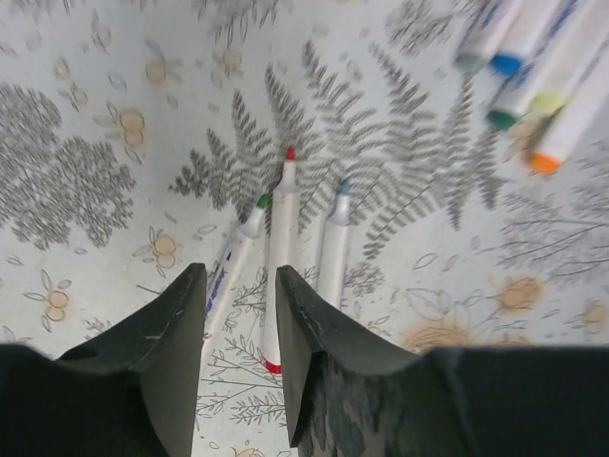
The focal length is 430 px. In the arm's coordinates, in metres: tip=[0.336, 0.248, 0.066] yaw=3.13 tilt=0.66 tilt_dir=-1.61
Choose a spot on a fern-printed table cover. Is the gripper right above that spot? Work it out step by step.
Fern-printed table cover: pixel (61, 122)
Spot straight below the gripper: (239, 235)
Gap right in the image ≈ -0.080 m
Gap up in the image ≈ 0.053 m
Image right, in the arm's axes = (cos(yaw), sin(yaw)) = (cos(3.13), sin(3.13)) = (-1.000, 0.012)
Image up, in the arm's axes = (-sin(yaw), cos(yaw)) = (-0.012, -1.000)
Move = gap right × image right + gap up × image up = -0.080 × (-1.000, 0.012) + 0.053 × (-0.012, -1.000) = (0.079, -0.054) m
Target = tip + move = (0.336, 0.248) + (0.079, -0.054) = (0.415, 0.194) m
Distance to move = √(0.079² + (-0.054)²) = 0.096 m
Lined up (within 0.02 m)? 0.096 ≥ 0.02, so no
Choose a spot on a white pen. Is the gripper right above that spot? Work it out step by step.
White pen: pixel (337, 225)
Spot straight below the gripper: (239, 235)
Gap right in the image ≈ 0.045 m
Gap up in the image ≈ 0.006 m
Image right, in the arm's axes = (cos(yaw), sin(yaw)) = (cos(3.13), sin(3.13)) = (-1.000, 0.012)
Image up, in the arm's axes = (-sin(yaw), cos(yaw)) = (-0.012, -1.000)
Move = gap right × image right + gap up × image up = 0.045 × (-1.000, 0.012) + 0.006 × (-0.012, -1.000) = (-0.045, -0.005) m
Target = tip + move = (0.336, 0.248) + (-0.045, -0.005) = (0.291, 0.243) m
Distance to move = √((-0.045)² + (-0.005)²) = 0.045 m
Lined up (within 0.02 m)? 0.045 ≥ 0.02, so no
